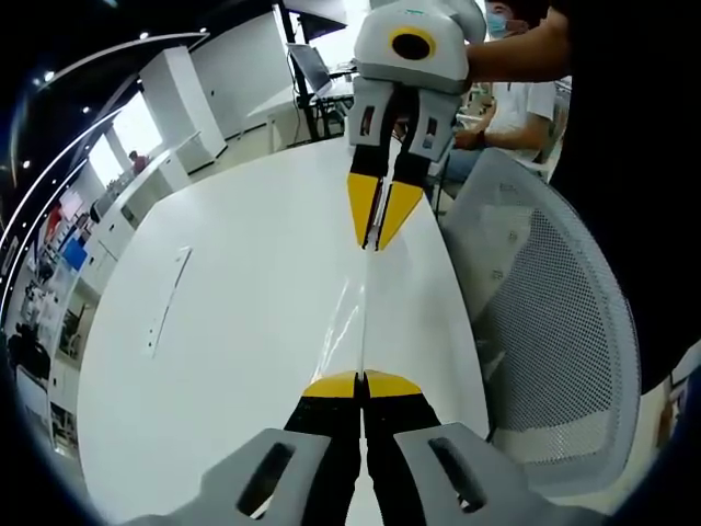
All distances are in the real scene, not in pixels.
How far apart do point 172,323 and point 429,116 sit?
0.532 m

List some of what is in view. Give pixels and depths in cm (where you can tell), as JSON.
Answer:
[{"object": "grey mesh chair", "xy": [553, 330]}, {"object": "white table", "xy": [242, 330], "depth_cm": 32.5}, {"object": "clear plastic zip bag", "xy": [353, 317]}, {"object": "thin pale strip", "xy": [167, 301], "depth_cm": 39.1}]

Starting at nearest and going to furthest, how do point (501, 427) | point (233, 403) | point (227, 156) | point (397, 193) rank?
point (397, 193) → point (501, 427) → point (233, 403) → point (227, 156)

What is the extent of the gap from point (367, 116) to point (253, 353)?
0.325 metres

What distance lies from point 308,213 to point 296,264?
13.5cm

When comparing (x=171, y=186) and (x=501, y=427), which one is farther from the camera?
(x=171, y=186)

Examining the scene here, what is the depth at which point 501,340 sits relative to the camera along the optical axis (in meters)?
0.250

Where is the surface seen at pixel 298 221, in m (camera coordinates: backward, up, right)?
(-0.460, 0.084, -0.120)

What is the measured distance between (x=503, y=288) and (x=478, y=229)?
0.320ft

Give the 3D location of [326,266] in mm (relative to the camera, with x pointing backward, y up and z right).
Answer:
(-376, -6, -49)

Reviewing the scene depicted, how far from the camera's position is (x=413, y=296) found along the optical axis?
1.039ft

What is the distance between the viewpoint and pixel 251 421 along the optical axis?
234 millimetres

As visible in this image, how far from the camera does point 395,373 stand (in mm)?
256

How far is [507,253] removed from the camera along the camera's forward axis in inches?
10.25

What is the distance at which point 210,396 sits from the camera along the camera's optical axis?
258 millimetres

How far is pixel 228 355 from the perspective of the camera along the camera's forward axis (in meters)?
0.299

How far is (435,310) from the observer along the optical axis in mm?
297

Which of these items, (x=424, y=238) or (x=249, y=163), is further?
(x=249, y=163)
